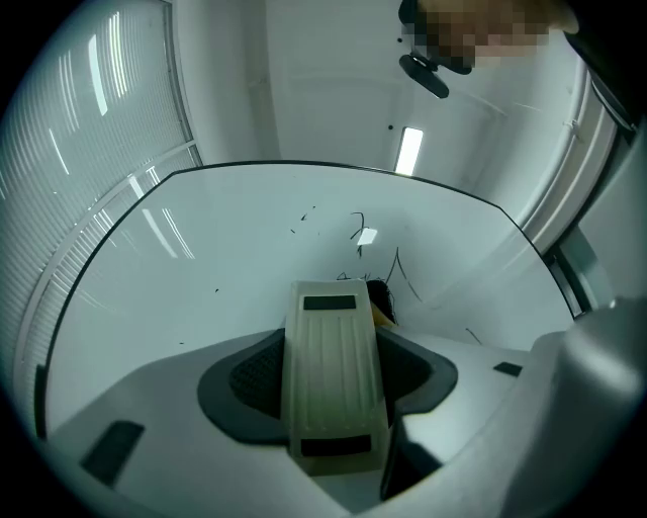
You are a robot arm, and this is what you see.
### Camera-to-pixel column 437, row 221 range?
0.234 m

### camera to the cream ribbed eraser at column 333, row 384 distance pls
0.067 m

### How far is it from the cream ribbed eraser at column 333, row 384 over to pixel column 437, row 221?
0.289 m

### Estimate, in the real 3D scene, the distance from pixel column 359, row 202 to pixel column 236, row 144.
1.576 m

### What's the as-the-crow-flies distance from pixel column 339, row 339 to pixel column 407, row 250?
0.149 m

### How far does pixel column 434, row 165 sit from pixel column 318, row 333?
2.360 m

